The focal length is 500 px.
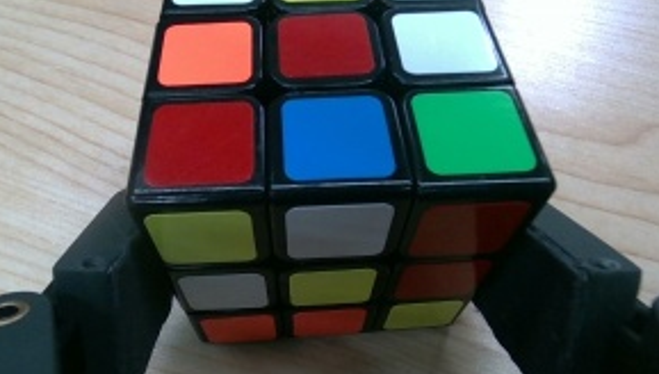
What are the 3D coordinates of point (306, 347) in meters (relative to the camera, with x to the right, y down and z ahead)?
(-0.005, 0.035, 0.109)

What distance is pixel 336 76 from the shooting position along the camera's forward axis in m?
0.070

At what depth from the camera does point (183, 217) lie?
2.38 inches

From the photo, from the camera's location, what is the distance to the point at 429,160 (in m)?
0.063

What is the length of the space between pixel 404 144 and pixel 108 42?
137 millimetres

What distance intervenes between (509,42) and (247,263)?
135mm

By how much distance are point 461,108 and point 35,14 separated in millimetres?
168

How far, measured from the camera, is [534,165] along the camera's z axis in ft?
0.211

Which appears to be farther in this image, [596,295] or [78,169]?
[78,169]

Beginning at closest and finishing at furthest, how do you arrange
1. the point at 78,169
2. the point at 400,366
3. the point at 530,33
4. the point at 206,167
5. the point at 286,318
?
the point at 206,167
the point at 286,318
the point at 400,366
the point at 78,169
the point at 530,33

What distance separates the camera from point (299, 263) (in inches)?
2.84

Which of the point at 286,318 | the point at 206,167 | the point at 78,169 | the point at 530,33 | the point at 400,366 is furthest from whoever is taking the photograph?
the point at 530,33

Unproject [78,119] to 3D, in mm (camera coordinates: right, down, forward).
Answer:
(-76, -20, 142)

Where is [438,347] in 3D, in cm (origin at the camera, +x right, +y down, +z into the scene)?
(2.3, 3.5, 11.1)

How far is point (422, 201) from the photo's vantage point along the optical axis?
2.48 inches

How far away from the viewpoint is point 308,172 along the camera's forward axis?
0.061 m

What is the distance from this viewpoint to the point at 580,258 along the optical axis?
0.068 meters

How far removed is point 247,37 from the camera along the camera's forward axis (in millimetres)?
73

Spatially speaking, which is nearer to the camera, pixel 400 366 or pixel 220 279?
pixel 220 279

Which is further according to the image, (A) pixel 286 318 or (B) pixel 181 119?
(A) pixel 286 318

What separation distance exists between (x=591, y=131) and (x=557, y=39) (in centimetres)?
4.0

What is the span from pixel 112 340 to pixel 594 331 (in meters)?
0.063

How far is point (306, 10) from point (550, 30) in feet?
0.413
